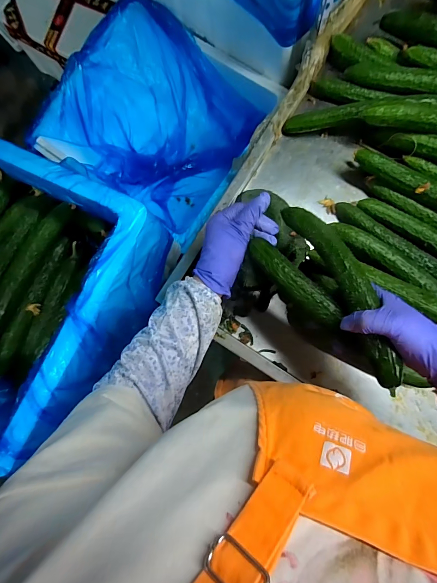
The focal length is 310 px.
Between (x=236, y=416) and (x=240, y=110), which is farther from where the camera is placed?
(x=240, y=110)

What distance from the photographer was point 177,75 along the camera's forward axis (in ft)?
2.362

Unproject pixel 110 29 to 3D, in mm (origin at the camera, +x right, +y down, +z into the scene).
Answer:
(-224, -545, 654)

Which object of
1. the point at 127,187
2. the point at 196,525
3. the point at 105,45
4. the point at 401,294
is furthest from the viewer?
the point at 127,187

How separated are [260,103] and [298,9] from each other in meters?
0.188

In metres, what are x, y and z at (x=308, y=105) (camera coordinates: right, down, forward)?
(0.160, -0.331, 0.552)

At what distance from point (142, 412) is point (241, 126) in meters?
0.630

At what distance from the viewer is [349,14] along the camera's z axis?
20.78 inches

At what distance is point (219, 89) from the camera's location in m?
0.671

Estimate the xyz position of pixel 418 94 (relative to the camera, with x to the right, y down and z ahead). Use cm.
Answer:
(31.1, -30.5, 47.7)

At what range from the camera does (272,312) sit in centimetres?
52.2

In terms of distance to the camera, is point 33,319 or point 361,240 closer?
point 361,240

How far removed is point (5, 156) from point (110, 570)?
0.485 metres

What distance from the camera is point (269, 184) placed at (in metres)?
0.540

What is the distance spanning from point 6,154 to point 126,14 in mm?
460

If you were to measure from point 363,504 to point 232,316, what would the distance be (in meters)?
0.349

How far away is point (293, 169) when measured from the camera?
0.540m

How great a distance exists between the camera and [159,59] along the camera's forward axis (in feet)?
2.333

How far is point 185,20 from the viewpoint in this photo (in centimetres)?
64.3

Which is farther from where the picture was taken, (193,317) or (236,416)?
(193,317)

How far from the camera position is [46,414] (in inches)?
15.66

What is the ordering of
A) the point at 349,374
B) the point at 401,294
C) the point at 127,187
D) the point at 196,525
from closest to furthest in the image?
the point at 196,525
the point at 401,294
the point at 349,374
the point at 127,187

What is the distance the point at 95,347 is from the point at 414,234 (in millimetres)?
514
